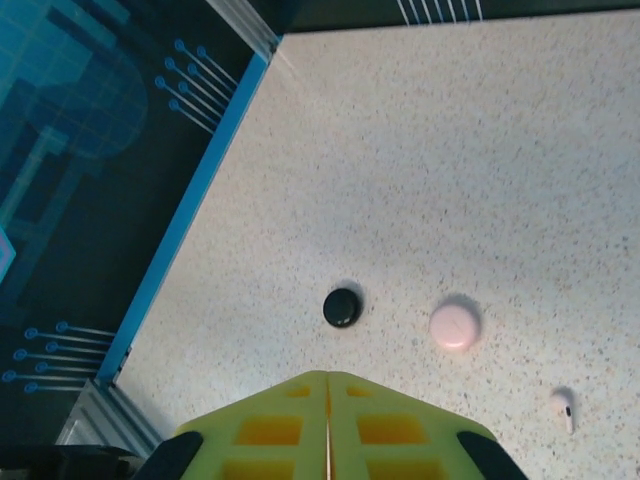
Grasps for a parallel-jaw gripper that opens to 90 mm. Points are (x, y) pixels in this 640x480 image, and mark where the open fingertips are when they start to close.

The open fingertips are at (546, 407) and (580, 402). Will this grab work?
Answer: Yes

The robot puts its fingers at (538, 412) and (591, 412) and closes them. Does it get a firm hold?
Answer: Yes

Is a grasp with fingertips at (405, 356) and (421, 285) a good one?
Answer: No

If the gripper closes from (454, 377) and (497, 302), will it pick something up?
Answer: No

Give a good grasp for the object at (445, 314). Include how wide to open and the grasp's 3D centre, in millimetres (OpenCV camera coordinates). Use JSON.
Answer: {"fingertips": [[438, 355], [472, 300]], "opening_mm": 67, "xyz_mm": [138, 87, 403]}

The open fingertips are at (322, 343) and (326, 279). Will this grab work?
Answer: No

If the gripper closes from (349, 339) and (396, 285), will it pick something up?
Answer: No

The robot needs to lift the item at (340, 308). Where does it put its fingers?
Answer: [[334, 336], [354, 283]]

